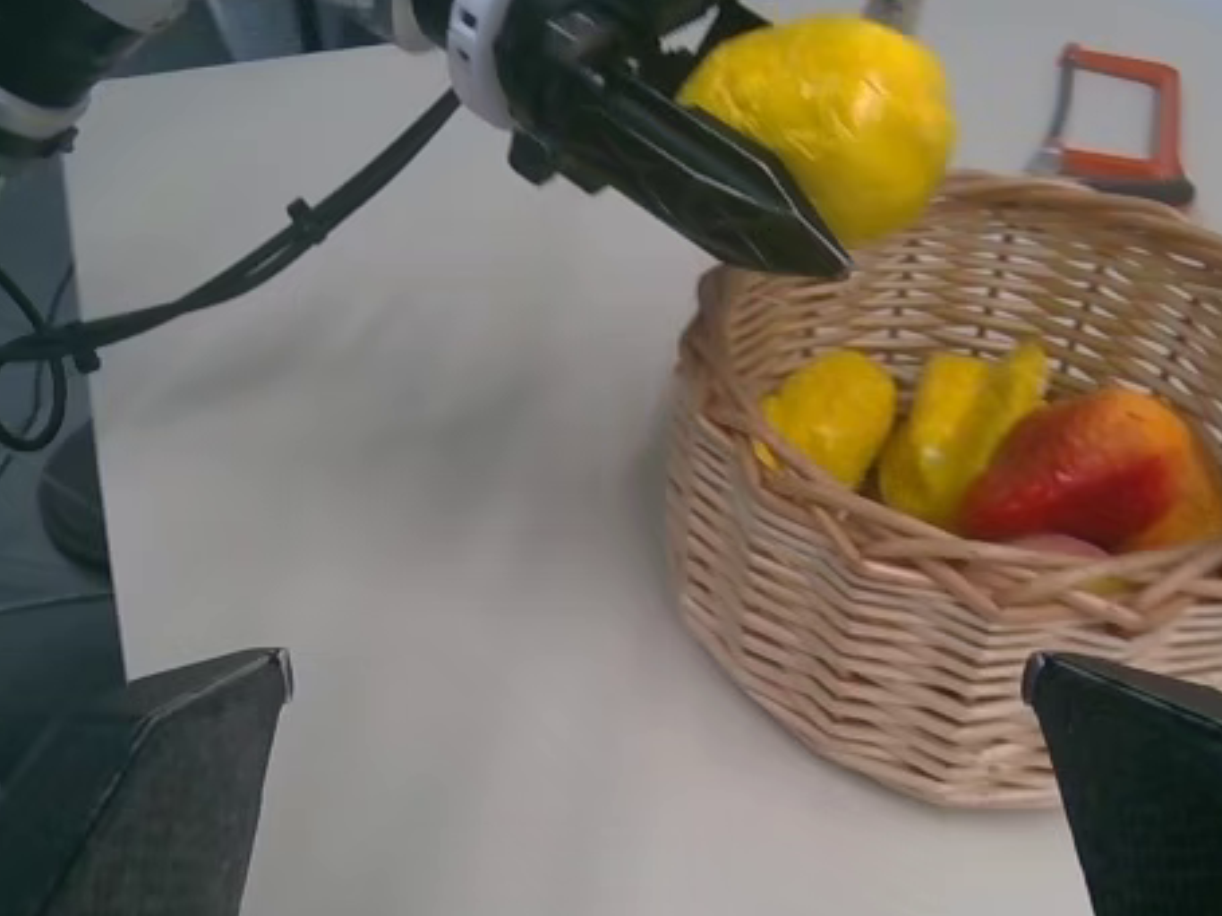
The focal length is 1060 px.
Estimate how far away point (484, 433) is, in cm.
40.2
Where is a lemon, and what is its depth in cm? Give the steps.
Position in the image: (844, 95)
Edge pixels: (755, 30), (934, 188)
Span in the image = √((934 - 755)² + (188 - 30)²) = 239 px
Physical span ≈ 5.2 cm
Depth = focal length · physical span / span in the image = 1060 · 5.2 / 239 = 23.1 cm
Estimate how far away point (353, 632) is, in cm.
33.8
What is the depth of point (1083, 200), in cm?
35.0
